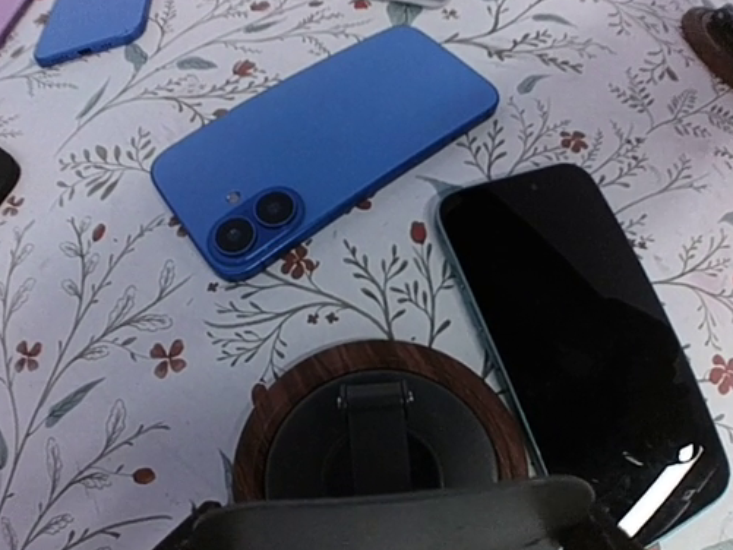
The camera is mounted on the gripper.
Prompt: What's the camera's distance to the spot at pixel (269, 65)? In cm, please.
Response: 22.5 cm

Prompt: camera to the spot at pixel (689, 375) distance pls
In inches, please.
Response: 6.1 in

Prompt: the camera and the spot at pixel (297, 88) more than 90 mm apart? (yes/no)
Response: Yes

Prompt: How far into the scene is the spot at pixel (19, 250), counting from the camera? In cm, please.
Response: 18.2 cm

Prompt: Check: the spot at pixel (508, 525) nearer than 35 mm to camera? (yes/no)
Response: No

